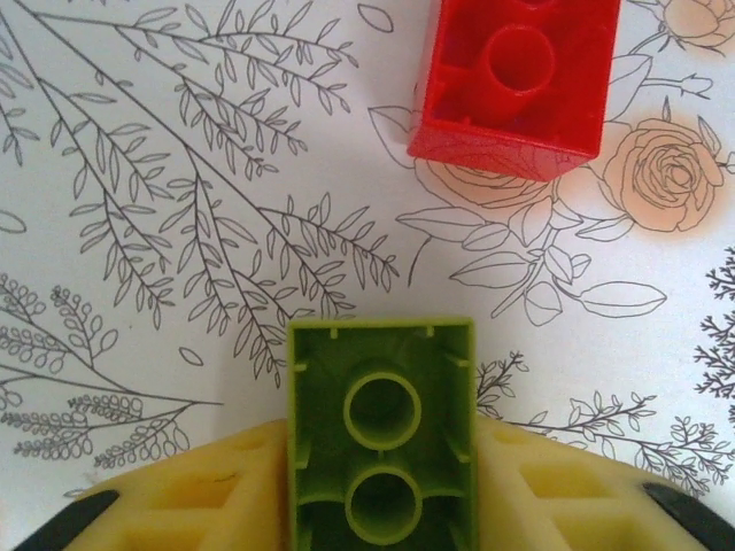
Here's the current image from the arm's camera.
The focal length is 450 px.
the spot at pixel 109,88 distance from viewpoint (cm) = 9
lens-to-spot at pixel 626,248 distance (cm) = 10
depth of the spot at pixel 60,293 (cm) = 9
